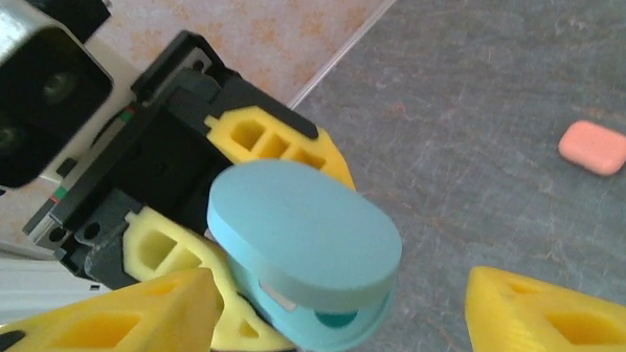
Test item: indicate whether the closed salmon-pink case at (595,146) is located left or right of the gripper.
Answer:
From the hand's current position, the closed salmon-pink case is to the right.
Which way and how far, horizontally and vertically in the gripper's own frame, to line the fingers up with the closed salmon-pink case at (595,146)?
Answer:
Aligning the claw with the closed salmon-pink case at (595,146) in the gripper's frame takes 25.3 centimetres to the right and 11.5 centimetres down.
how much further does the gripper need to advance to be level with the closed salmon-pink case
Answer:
The gripper's remaining advance to be level with the closed salmon-pink case is 28.7 centimetres.
